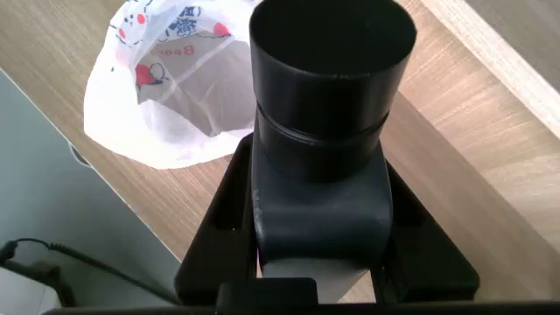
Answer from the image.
Question: What depth does the camera see point (59, 180) at?
a: 1.69 m b: 0.90 m c: 3.16 m
Answer: b

Question: What depth does the camera see point (17, 135) at?
a: 2.58 m b: 0.90 m c: 4.36 m d: 1.52 m
Answer: b

Question: What depth does the camera see point (93, 206) at?
a: 0.46 m b: 0.91 m c: 1.77 m
Answer: b

Question: What depth does the camera see point (125, 262) at?
a: 0.89 m b: 1.69 m c: 0.47 m
Answer: a

